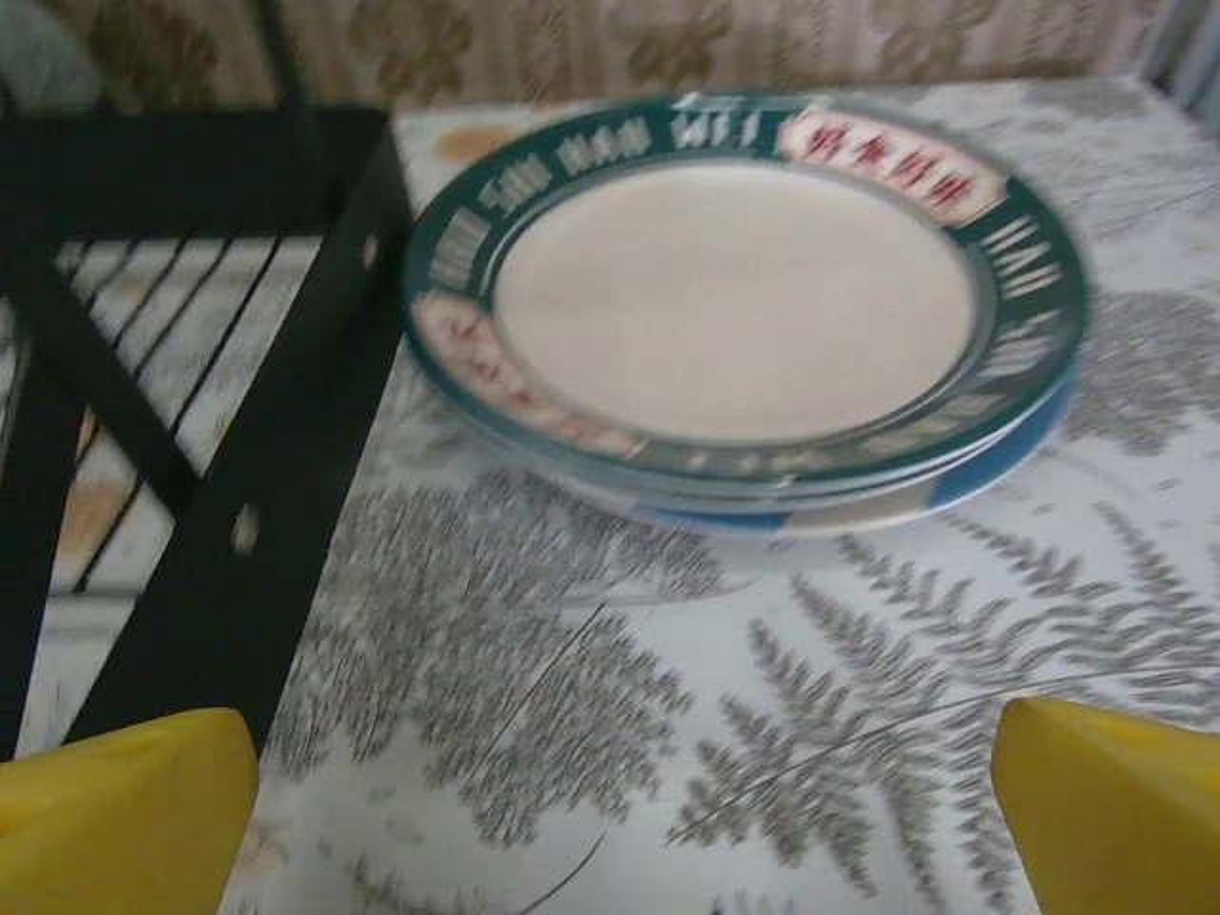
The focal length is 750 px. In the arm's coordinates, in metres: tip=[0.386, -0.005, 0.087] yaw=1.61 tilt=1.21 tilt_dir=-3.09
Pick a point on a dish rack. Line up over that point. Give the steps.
Dish rack: at (117, 185)
Going straight down, the gripper lands at: (641, 893)
Error right in the picture ≈ -0.171 m
Error up in the picture ≈ 0.207 m
Picture right, in the arm's axes = (cos(yaw), sin(yaw)) = (cos(1.61), sin(1.61)) = (-0.039, 0.999)
Picture up, in the arm's axes = (-sin(yaw), cos(yaw)) = (-0.999, -0.039)
Move = error right * picture right + error up * picture up = -0.171 * (-0.039, 0.999) + 0.207 * (-0.999, -0.039) = (-0.200, -0.179) m
Target = tip + move = (0.386, -0.005) + (-0.200, -0.179) = (0.186, -0.184) m
Distance to move = sqrt((-0.200)^2 + (-0.179)^2) = 0.268 m
Lined up before moving (within 0.02 m)? 0.268 >= 0.02, so no
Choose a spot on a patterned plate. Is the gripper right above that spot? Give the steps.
Patterned plate: at (748, 294)
Going straight down, the gripper lands at: (641, 893)
Error right in the picture ≈ 0.041 m
Error up in the picture ≈ 0.165 m
Picture right, in the arm's axes = (cos(yaw), sin(yaw)) = (cos(1.61), sin(1.61)) = (-0.039, 0.999)
Picture up, in the arm's axes = (-sin(yaw), cos(yaw)) = (-0.999, -0.039)
Move = error right * picture right + error up * picture up = 0.041 * (-0.039, 0.999) + 0.165 * (-0.999, -0.039) = (-0.166, 0.035) m
Target = tip + move = (0.386, -0.005) + (-0.166, 0.035) = (0.220, 0.030) m
Distance to move = sqrt((-0.166)^2 + 0.035^2) = 0.170 m
Lined up (within 0.02 m)? 0.170 >= 0.02, so no
